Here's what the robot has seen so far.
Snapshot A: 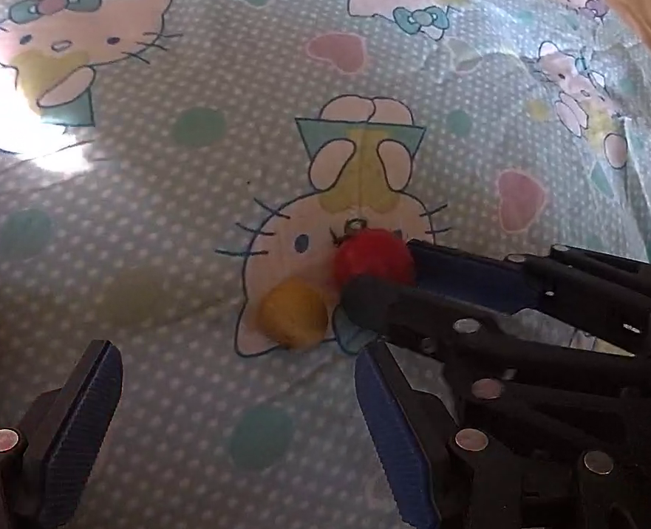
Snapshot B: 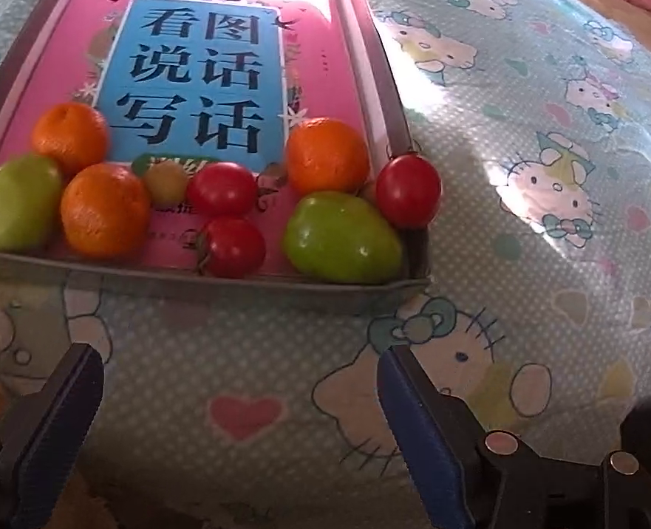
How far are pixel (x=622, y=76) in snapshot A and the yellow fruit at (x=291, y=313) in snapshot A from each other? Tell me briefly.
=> I get 377 mm.
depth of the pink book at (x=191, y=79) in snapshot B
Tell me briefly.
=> Approximately 247 mm.
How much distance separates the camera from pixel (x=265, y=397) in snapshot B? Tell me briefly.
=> Approximately 193 mm.
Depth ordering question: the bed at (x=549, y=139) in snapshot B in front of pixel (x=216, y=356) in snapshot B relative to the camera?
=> No
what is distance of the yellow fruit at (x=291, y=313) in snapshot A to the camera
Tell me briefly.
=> Somewhere near 151 mm.
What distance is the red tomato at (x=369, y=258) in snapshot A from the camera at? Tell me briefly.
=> The depth is 163 mm.
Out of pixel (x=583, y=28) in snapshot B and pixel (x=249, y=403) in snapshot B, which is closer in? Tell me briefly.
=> Pretty sure it's pixel (x=249, y=403) in snapshot B.
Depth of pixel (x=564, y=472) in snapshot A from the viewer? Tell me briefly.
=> It's about 78 mm away.
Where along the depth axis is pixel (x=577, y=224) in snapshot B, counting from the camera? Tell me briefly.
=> Estimated at 299 mm.
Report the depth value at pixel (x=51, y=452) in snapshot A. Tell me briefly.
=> The camera is 68 mm from pixel (x=51, y=452) in snapshot A.
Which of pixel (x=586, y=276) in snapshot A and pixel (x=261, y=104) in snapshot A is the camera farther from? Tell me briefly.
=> Pixel (x=261, y=104) in snapshot A is further away.
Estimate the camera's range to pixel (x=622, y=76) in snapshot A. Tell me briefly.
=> About 322 mm from the camera.
